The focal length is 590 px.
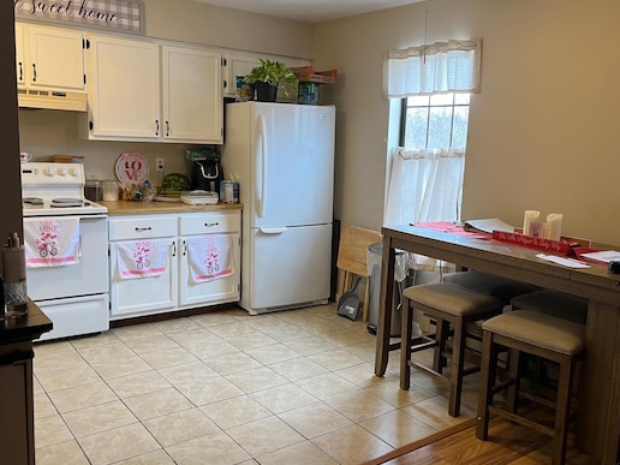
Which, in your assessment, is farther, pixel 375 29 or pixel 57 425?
pixel 375 29

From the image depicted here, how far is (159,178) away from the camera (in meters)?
4.87

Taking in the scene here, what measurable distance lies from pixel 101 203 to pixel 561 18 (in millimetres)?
3352

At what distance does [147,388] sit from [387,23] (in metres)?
3.06

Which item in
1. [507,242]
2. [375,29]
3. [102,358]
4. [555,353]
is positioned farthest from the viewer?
[375,29]

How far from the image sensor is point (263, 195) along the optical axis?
4500mm

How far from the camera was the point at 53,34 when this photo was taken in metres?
4.02

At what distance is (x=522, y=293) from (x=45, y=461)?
256cm

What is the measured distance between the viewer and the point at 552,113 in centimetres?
333

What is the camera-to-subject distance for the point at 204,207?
4.46 metres

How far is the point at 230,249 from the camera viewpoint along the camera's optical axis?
15.3ft

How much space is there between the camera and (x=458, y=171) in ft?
12.8

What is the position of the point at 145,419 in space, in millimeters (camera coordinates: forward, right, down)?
(2955, -816, 935)

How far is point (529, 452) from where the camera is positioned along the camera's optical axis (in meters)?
2.69

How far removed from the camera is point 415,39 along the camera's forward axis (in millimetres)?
4175

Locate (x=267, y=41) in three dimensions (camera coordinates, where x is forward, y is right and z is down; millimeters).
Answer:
(4943, -354, -1598)

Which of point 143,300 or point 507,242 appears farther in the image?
point 143,300

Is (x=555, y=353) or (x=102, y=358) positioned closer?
(x=555, y=353)

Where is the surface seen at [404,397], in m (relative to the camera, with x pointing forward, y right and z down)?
(3.24, 0.53, 0.92)

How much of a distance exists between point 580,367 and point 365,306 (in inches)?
83.3

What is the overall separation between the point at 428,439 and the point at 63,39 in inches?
136

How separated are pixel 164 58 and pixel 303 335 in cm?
231

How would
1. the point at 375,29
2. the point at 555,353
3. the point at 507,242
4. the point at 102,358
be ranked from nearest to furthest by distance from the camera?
1. the point at 555,353
2. the point at 507,242
3. the point at 102,358
4. the point at 375,29
